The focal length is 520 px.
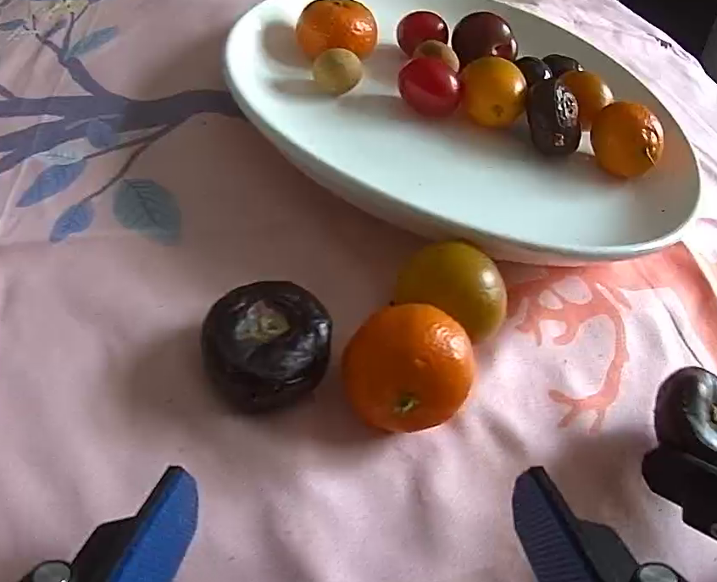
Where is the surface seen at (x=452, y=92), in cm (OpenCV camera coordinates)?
(4.6, -9.8, 24.2)

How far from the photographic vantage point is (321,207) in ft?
0.694

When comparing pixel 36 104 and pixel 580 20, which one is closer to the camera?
pixel 36 104

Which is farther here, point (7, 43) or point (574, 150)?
point (7, 43)

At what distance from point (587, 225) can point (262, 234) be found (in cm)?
14.5

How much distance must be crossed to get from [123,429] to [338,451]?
0.220 feet

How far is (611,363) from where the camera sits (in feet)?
0.618

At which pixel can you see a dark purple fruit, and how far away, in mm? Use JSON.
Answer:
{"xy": [267, 346], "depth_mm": 149}

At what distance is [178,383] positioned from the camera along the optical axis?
0.157m

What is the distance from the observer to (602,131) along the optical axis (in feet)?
0.787

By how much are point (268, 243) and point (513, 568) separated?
5.63 inches

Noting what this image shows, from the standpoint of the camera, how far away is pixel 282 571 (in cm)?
12.7

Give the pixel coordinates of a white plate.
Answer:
(437, 196)

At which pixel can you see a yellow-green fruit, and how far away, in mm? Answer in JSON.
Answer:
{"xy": [452, 287], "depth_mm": 161}

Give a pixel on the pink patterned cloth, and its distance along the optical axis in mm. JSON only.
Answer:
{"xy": [13, 391], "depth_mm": 143}

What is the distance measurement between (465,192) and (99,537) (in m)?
0.193

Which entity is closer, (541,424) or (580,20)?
(541,424)

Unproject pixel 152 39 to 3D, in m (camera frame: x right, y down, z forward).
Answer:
(-0.128, -0.161, 0.284)

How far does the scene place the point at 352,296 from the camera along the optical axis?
0.614 feet

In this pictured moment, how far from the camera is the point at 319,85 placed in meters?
0.252

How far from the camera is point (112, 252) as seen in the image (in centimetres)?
18.4
